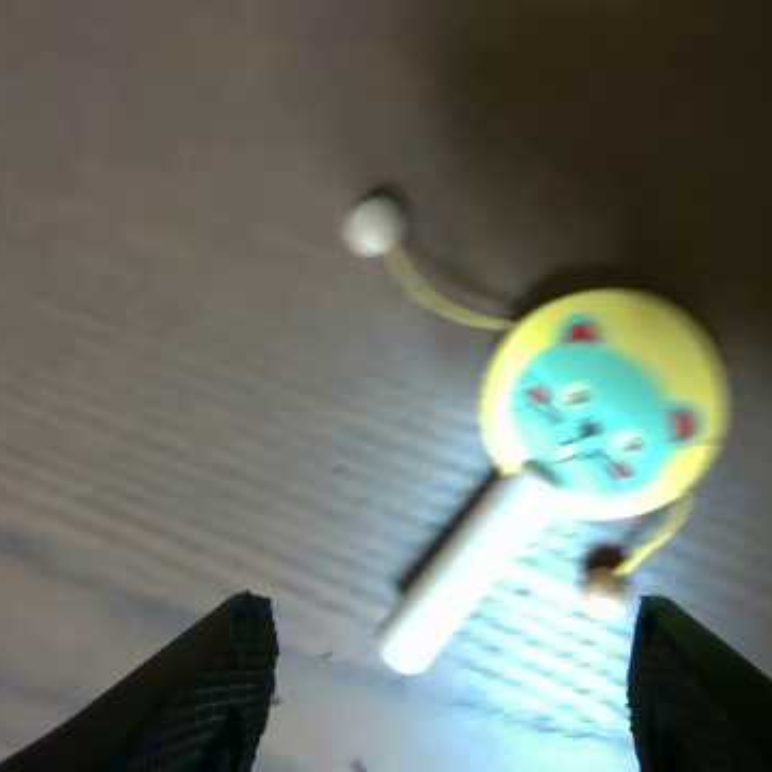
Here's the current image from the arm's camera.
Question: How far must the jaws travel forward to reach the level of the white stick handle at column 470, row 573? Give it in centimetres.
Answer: 6 centimetres

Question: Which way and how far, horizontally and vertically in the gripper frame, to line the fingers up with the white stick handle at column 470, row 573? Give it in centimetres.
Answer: 1 centimetre right, then 4 centimetres down

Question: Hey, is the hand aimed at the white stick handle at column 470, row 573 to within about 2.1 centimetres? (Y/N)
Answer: N

